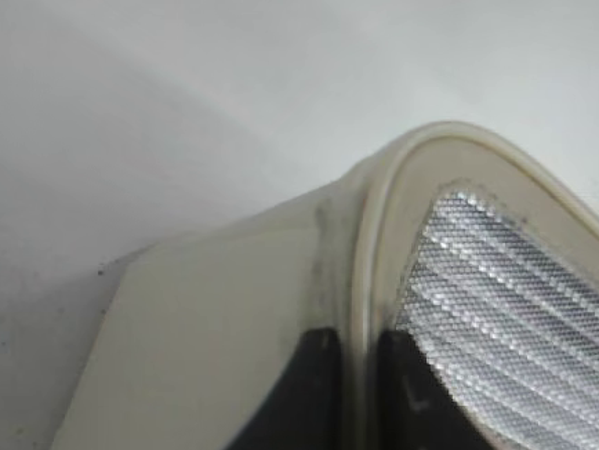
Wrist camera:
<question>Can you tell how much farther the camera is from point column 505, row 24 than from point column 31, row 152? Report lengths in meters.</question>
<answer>0.135 m.</answer>
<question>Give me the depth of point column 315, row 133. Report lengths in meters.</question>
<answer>0.297 m.</answer>
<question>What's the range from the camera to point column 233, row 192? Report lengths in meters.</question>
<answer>0.273 m.</answer>
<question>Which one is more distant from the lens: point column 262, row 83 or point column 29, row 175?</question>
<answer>Point column 262, row 83.</answer>
